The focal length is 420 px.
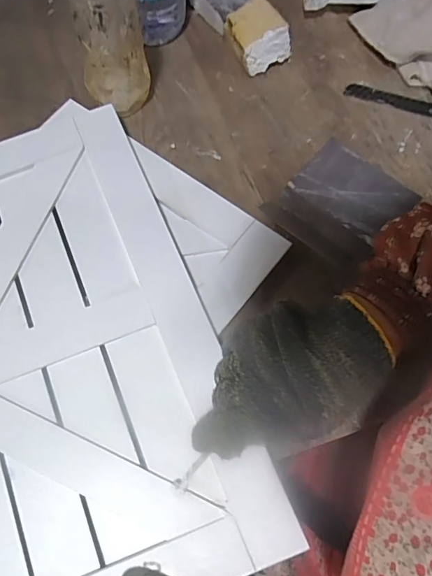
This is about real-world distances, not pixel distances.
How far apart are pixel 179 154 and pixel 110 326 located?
0.660 feet

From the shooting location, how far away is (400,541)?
21.5cm

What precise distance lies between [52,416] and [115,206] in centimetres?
19.2

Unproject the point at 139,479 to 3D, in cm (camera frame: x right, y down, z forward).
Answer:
(-5.9, 14.3, 29.3)

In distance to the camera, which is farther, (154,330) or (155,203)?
(155,203)

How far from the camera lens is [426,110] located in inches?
18.85

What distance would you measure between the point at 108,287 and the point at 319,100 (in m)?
0.304

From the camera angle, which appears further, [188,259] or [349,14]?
[349,14]

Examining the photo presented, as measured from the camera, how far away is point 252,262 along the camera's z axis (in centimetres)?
38.0

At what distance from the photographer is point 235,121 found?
457mm

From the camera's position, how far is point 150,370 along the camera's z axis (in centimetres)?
32.9

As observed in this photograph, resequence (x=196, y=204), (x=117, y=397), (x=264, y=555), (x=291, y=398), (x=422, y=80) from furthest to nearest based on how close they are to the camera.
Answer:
1. (x=422, y=80)
2. (x=196, y=204)
3. (x=117, y=397)
4. (x=264, y=555)
5. (x=291, y=398)

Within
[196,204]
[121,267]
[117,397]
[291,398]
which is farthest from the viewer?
[196,204]

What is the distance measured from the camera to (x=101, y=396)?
0.317 m

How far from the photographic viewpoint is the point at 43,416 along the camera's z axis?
12.02 inches

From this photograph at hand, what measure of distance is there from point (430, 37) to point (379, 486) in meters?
0.439

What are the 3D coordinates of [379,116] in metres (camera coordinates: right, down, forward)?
(0.161, -0.172, 0.470)

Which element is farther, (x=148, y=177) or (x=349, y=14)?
(x=349, y=14)

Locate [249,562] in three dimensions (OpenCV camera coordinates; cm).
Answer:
(2.0, 19.0, 27.6)

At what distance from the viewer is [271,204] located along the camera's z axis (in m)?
0.421

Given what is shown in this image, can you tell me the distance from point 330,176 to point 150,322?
8.39 inches

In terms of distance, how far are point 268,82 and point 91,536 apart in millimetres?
467

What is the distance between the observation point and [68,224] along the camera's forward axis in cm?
37.1
